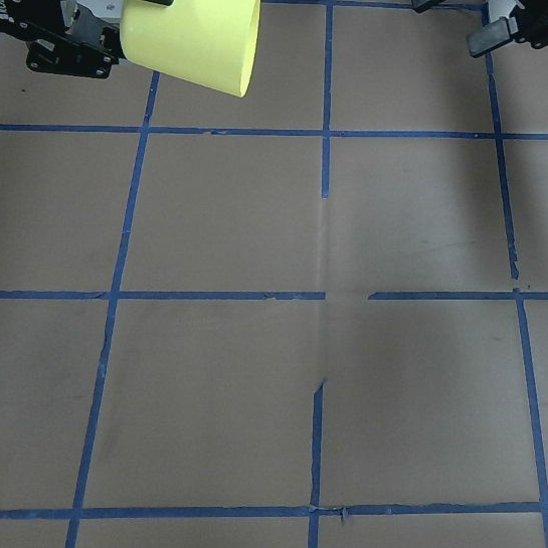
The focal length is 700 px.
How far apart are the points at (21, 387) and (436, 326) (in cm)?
47.5
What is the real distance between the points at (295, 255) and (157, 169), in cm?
22.9
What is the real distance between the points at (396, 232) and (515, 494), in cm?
33.4
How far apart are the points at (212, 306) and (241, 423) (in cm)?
14.4
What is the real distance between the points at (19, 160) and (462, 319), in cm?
61.3
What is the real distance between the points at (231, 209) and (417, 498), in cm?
41.3
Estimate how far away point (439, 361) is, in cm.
81.9
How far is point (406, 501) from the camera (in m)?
0.743
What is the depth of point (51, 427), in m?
0.764
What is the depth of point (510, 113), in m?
1.001
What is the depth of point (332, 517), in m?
0.730
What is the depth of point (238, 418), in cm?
77.5
